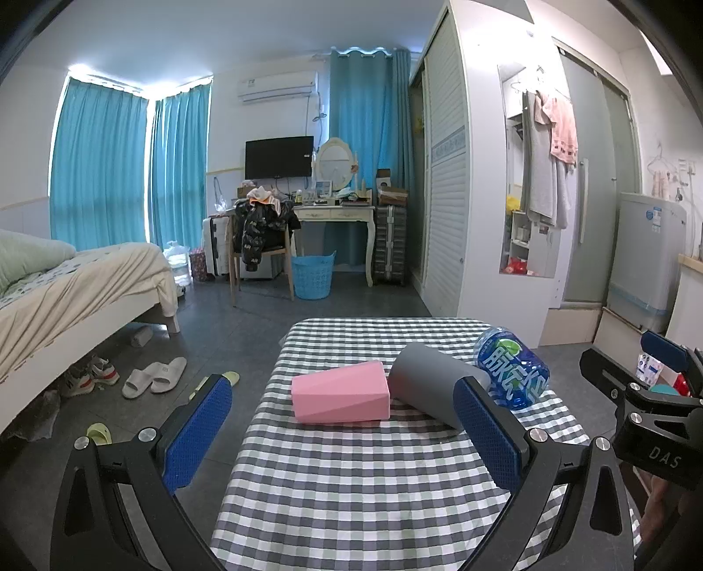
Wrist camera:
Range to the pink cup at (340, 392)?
0.249 metres

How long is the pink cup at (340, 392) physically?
0.095 metres

